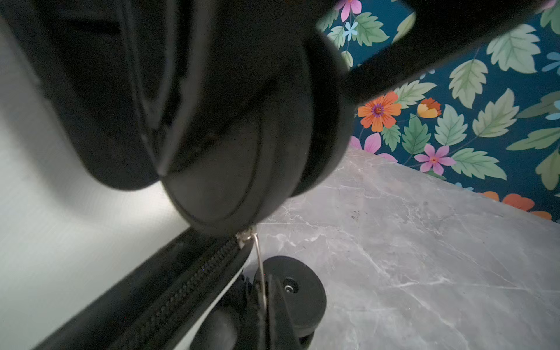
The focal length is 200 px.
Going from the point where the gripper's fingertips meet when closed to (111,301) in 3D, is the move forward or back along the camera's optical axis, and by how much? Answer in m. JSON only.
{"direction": "back", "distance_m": 0.030}

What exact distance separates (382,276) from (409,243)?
0.217 ft

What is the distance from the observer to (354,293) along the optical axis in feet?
0.63

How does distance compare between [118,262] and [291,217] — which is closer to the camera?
[118,262]

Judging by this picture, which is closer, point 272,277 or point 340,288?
point 272,277

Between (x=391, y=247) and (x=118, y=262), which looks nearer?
(x=118, y=262)

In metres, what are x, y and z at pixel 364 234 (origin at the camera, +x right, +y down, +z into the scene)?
(0.121, 0.069, 0.250)

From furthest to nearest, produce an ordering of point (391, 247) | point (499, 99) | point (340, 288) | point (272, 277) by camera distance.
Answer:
point (499, 99)
point (391, 247)
point (340, 288)
point (272, 277)

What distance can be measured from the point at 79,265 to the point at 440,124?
510 millimetres

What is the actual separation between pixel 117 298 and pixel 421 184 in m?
0.41

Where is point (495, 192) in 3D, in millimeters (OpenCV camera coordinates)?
(407, 25, 351)

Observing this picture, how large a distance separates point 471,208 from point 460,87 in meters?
0.20

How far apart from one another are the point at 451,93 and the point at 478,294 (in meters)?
0.31

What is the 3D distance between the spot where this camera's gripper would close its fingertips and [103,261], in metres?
0.07

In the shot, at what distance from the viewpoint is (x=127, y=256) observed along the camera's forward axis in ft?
0.21

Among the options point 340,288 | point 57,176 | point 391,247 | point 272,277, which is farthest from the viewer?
point 391,247

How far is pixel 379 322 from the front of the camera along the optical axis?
0.17 meters

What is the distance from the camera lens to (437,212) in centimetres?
28.3

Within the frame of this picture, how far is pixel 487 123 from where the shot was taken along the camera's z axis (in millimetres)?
331

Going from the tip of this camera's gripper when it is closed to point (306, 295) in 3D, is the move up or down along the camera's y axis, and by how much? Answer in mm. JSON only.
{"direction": "down", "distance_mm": 33}

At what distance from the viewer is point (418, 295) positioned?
193 mm

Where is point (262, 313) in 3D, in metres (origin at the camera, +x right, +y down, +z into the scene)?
(-0.002, 0.046, 0.070)

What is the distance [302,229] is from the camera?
0.25 m

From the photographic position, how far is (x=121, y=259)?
64 mm

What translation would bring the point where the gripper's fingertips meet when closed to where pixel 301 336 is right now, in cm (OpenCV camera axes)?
(2.3, 5.1, 4.0)

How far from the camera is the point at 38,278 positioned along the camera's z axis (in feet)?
0.16
